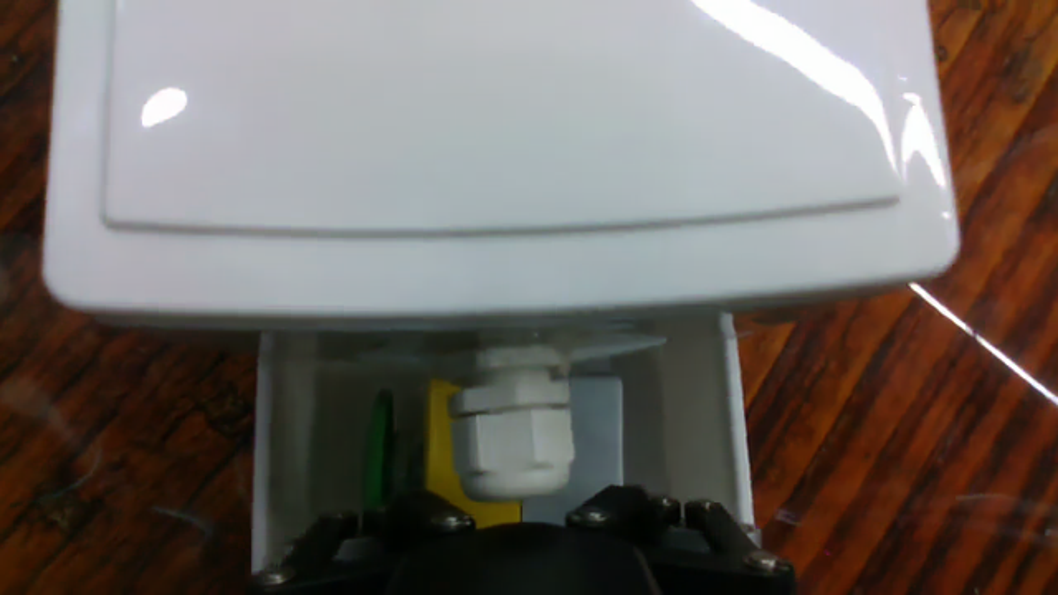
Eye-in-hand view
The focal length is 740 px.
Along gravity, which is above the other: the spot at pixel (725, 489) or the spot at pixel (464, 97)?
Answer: spot at pixel (464, 97)
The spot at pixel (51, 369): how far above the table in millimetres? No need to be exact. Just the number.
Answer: 0
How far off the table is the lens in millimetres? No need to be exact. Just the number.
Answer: 329
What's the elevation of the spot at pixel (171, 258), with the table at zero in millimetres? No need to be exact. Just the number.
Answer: 197
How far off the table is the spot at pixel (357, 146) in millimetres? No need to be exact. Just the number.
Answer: 198
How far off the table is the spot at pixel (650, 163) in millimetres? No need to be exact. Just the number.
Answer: 198
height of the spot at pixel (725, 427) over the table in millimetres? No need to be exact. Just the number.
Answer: 90
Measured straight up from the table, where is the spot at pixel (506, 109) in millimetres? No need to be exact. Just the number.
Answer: 199
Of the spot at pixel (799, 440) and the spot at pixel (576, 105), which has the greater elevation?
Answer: spot at pixel (576, 105)
